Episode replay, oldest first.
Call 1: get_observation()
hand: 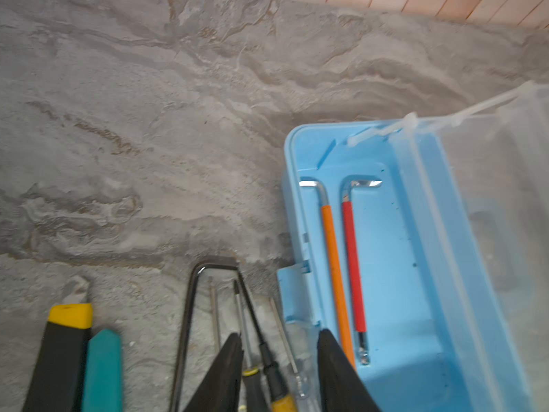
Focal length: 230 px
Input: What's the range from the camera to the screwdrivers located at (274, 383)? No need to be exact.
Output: Roughly 8 in
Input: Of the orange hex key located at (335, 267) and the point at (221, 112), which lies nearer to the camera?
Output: The orange hex key located at (335, 267)
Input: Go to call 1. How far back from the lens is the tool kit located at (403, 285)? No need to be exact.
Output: Roughly 10 in
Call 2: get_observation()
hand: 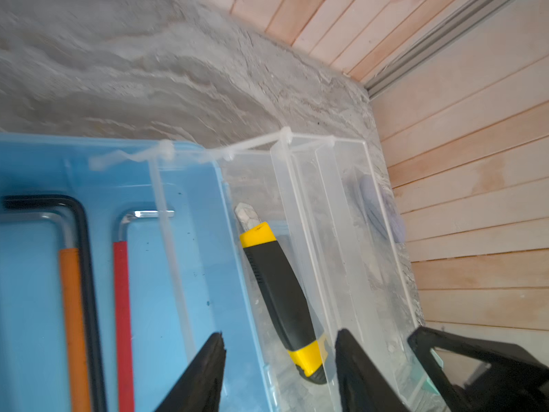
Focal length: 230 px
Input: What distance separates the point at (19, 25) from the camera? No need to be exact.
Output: Roughly 8 in
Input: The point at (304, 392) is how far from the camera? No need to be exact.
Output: Roughly 11 in
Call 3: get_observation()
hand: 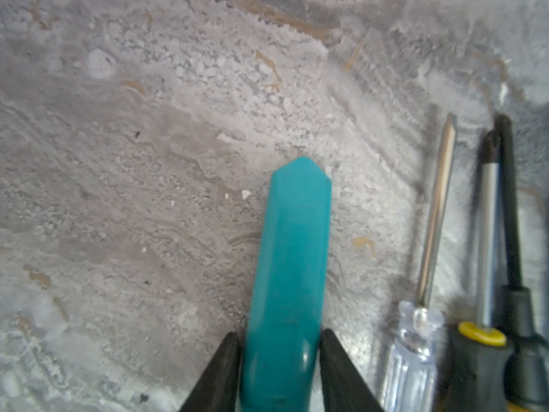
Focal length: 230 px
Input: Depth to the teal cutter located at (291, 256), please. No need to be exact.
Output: Roughly 3 in
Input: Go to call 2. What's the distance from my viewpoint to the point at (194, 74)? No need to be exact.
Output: Roughly 12 in
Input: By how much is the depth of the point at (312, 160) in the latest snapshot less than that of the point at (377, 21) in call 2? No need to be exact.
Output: 15 in
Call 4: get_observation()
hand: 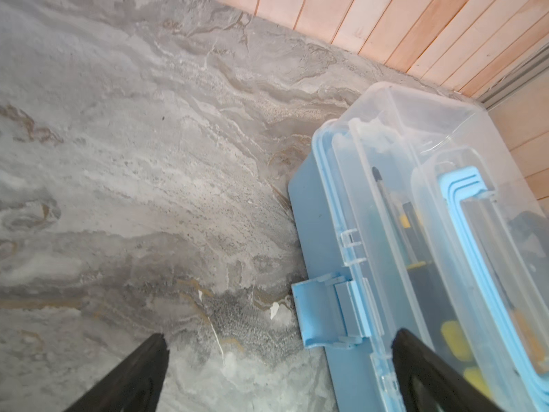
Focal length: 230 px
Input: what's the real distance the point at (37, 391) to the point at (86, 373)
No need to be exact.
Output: Roughly 1 in
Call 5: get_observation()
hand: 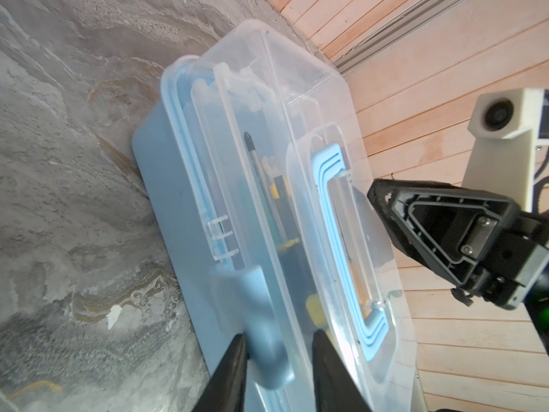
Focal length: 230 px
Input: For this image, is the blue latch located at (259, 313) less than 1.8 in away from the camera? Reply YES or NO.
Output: NO
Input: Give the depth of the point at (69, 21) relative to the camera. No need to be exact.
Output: Roughly 7 in
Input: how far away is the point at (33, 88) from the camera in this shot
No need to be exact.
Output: Roughly 6 in
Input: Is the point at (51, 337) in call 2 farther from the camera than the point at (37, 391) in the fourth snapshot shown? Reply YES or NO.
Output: YES
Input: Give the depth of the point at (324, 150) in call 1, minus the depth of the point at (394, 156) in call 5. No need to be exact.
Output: -16 in
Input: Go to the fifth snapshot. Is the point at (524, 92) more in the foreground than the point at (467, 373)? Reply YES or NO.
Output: YES
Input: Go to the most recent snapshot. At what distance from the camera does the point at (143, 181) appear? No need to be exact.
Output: Roughly 7 in
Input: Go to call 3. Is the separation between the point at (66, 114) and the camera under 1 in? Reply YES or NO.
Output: NO
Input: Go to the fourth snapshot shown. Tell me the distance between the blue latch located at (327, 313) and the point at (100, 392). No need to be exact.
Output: Roughly 6 in
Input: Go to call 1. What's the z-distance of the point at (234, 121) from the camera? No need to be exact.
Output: Roughly 11 in
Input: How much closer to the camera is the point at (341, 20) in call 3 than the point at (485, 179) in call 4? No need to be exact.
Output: 3 in
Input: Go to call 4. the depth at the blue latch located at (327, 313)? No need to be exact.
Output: Roughly 7 in
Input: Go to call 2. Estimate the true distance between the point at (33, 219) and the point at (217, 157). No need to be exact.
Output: Roughly 6 in
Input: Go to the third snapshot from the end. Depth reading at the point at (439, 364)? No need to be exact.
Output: Roughly 4 in
